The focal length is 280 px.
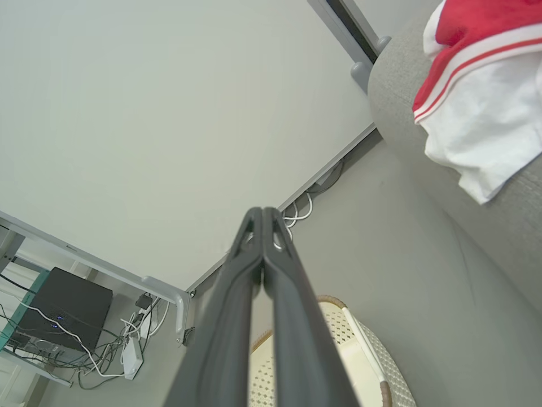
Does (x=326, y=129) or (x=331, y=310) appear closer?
(x=331, y=310)

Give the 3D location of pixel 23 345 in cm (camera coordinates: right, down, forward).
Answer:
(-142.2, 81.7, 149.3)

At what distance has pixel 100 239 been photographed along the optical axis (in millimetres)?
851

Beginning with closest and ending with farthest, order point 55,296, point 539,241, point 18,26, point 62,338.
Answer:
1. point 539,241
2. point 18,26
3. point 62,338
4. point 55,296

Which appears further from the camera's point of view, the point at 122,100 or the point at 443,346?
the point at 122,100

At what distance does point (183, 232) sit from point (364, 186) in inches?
22.33

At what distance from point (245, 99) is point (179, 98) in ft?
0.51

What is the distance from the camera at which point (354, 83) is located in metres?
0.69

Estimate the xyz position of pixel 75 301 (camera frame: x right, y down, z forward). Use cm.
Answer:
(-133.3, 66.8, 181.8)

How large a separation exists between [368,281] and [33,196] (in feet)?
2.97

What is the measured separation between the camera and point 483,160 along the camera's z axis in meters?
0.20

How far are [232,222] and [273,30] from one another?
541 mm

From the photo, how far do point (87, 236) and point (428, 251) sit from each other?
0.93 metres

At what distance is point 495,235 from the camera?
0.23 m

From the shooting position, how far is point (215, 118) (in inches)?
27.17

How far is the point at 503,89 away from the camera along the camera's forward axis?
0.590 feet

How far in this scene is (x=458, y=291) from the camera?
1.529 feet

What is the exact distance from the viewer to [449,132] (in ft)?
0.72

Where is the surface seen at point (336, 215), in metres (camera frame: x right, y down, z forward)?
(0.183, 0.032, 0.783)

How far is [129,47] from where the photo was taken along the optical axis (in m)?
0.57

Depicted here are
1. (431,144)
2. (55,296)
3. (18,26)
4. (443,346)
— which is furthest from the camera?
(55,296)

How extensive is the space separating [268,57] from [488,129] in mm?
542

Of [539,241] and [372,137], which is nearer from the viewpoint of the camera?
[539,241]
